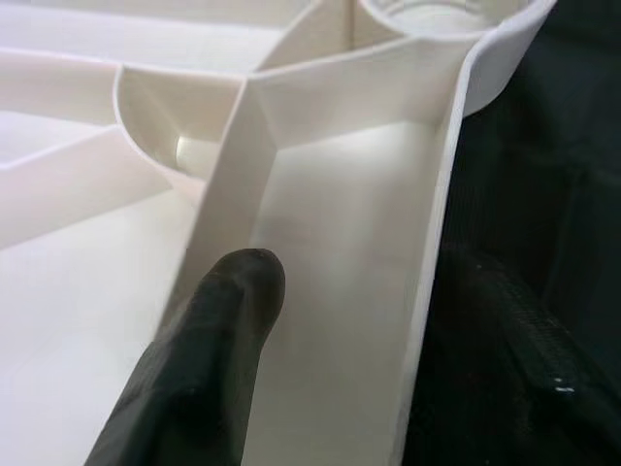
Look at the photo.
Checking point (264, 282) against point (93, 278), the one with less depth is point (264, 282).
From where the picture was taken, point (324, 299) is about 110 millimetres away.
For point (303, 216) versus point (519, 29), the deeper object is point (303, 216).
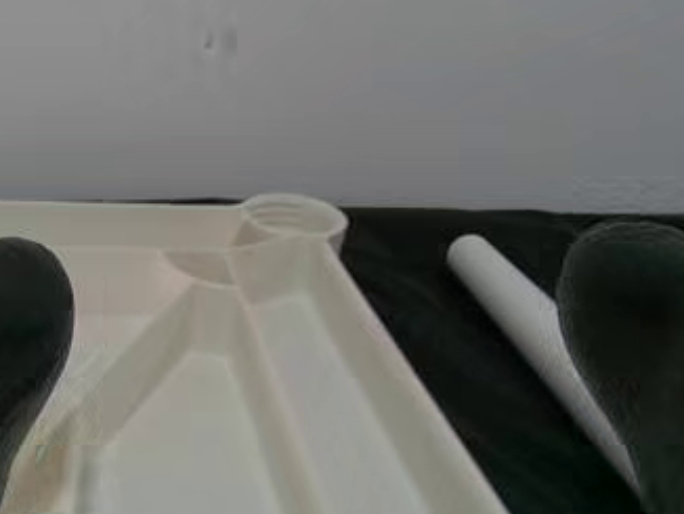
Checking point (242, 477) against point (7, 395), the one with less depth is point (7, 395).
From where the picture was taken, point (347, 389) is about 354 millimetres away.
For point (682, 460) versus point (374, 416), the deeper object is point (374, 416).
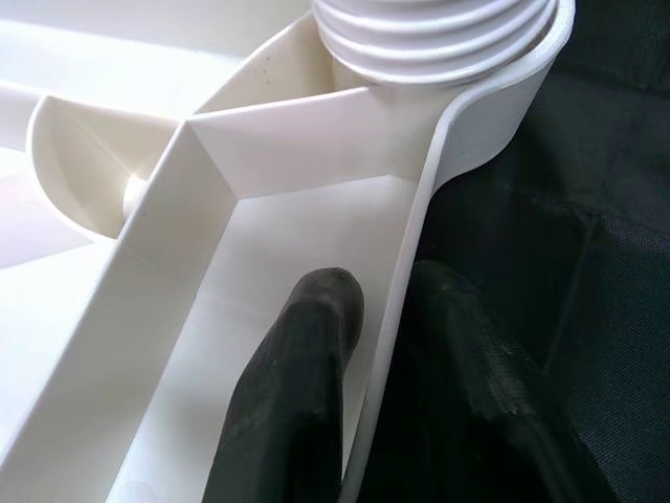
Checking point (134, 41) against point (572, 210), the one with less depth is point (572, 210).
From where the picture was taken, point (600, 102) is about 120 millimetres away.
For point (619, 299) versus point (643, 66), the deeper object is point (643, 66).
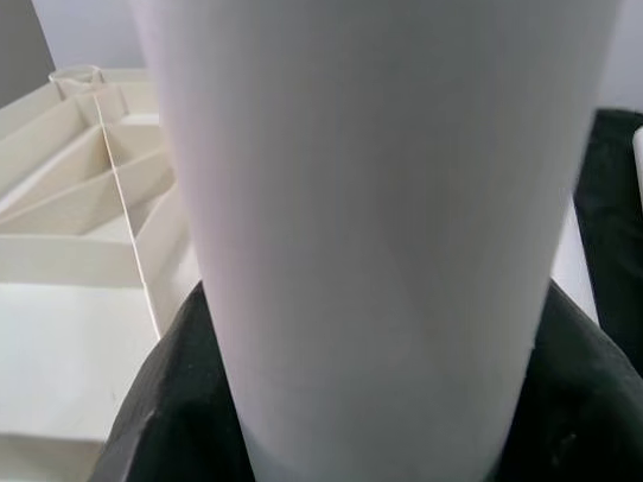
From where the picture was taken, point (526, 49) is about 42 millimetres away.
